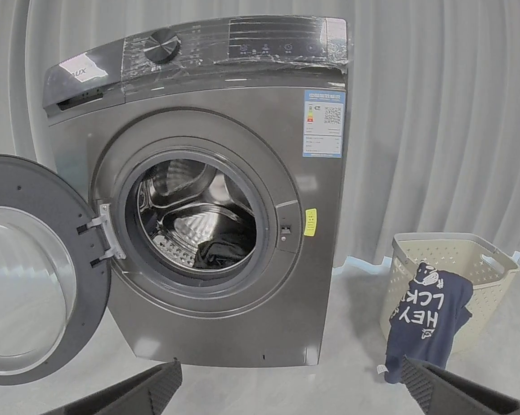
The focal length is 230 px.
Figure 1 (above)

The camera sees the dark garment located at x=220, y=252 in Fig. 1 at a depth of 61 centimetres.
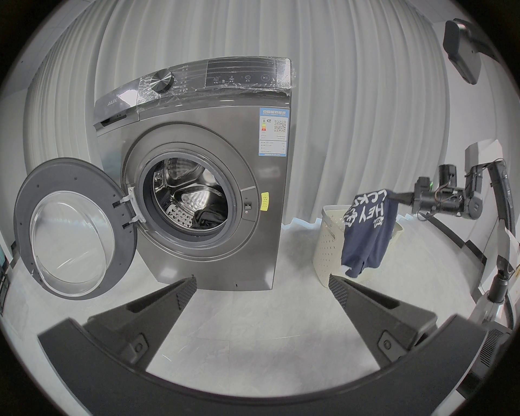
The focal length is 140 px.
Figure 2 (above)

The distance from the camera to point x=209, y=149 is 31 centimetres.
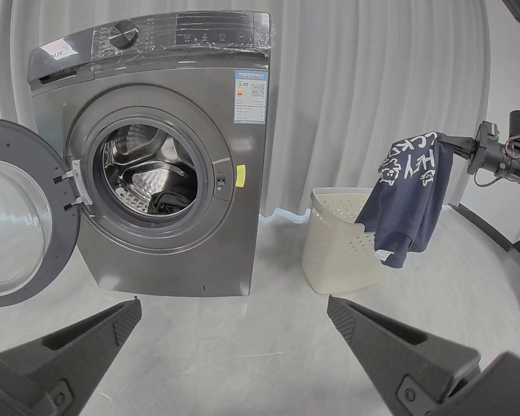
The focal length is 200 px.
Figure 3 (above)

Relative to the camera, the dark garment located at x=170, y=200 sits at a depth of 60 centimetres.
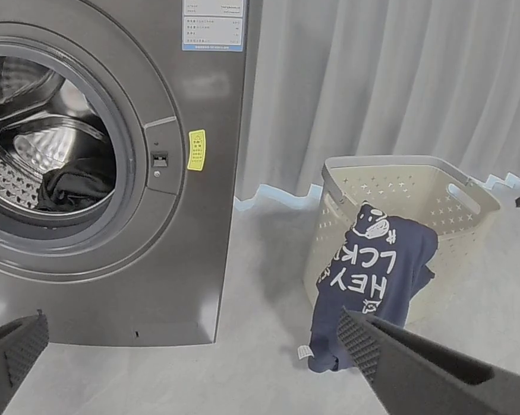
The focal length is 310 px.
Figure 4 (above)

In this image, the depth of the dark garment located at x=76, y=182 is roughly 49 centimetres.
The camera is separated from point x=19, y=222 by 41 centimetres.
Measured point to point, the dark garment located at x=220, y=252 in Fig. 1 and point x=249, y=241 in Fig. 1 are 10 centimetres apart.
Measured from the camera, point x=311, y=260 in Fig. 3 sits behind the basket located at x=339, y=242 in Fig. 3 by 17 centimetres.
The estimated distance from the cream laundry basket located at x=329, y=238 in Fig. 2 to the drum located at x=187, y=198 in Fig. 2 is 72 centimetres.
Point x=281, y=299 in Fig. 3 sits 72 centimetres from the camera.
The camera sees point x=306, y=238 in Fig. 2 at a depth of 96 centimetres.
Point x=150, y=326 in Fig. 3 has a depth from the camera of 54 centimetres.
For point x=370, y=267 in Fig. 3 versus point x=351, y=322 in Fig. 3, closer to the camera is point x=351, y=322 in Fig. 3.
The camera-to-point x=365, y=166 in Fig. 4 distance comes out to 73 centimetres.
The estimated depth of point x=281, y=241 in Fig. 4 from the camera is 99 centimetres.
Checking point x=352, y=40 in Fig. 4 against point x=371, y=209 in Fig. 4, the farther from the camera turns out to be point x=352, y=40 in Fig. 4.
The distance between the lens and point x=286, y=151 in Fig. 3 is 108 centimetres.
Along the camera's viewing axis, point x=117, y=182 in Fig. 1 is 44 centimetres out.
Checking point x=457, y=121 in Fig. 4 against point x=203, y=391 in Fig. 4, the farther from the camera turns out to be point x=457, y=121 in Fig. 4.
